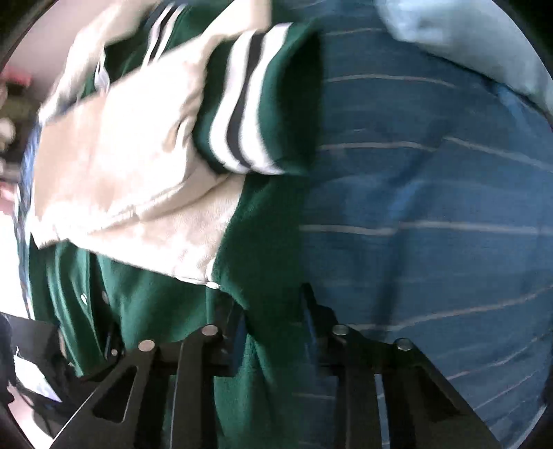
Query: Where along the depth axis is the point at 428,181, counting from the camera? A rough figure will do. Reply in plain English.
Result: Measured from the camera, the point at 428,181 is 4 inches away.
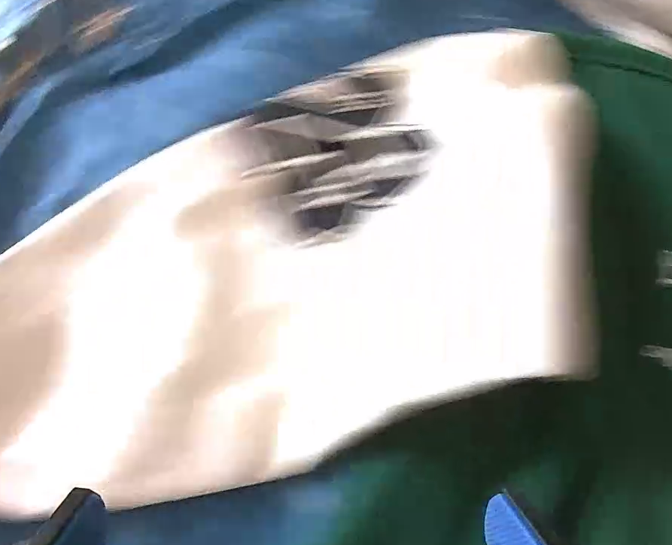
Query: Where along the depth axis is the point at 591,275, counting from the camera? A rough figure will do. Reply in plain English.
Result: Measured from the camera, the point at 591,275 is 9 inches away.
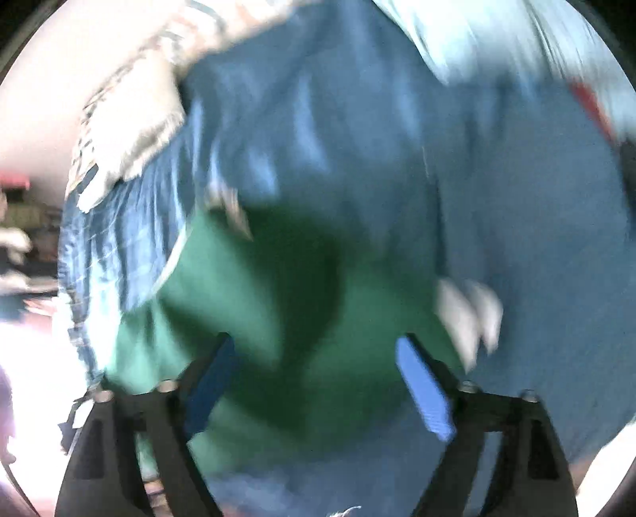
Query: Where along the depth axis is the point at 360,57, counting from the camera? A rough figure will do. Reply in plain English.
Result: Measured from the camera, the point at 360,57 is 10 inches away.
